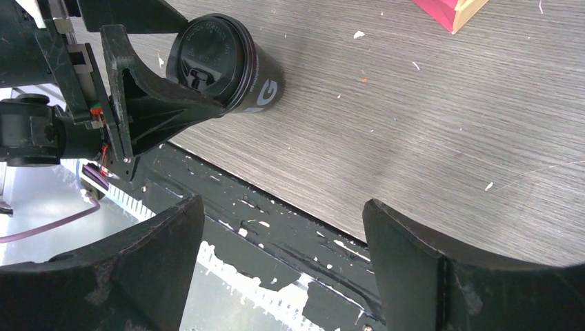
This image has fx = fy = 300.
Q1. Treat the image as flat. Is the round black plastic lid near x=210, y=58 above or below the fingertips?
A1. The round black plastic lid near x=210, y=58 appears above the fingertips in the image.

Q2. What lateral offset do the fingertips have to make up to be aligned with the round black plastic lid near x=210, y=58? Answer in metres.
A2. My estimate is 0.062 metres to the left.

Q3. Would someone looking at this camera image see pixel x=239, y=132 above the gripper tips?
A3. Yes.

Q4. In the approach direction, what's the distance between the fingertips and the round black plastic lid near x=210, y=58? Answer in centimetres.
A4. The round black plastic lid near x=210, y=58 is 14.8 centimetres ahead.

